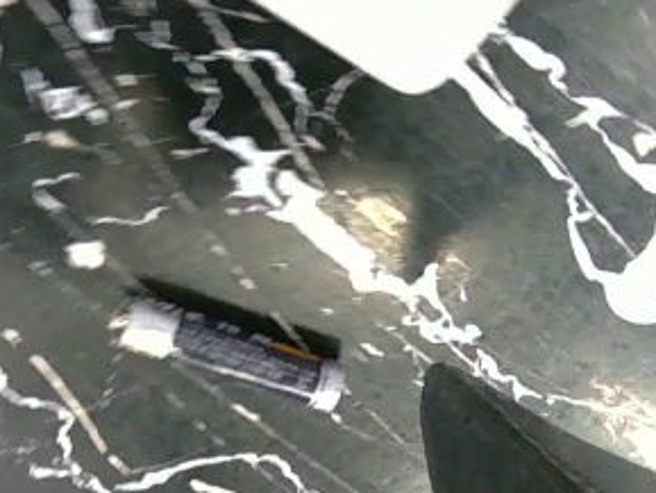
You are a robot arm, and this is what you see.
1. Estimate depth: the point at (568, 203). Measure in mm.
157 mm.
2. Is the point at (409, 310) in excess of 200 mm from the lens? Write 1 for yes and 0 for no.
0
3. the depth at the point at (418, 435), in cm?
18.5 cm.
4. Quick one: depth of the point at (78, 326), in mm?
169 mm.
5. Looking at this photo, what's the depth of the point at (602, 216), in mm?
159 mm.
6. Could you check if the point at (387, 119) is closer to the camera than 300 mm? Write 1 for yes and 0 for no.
1
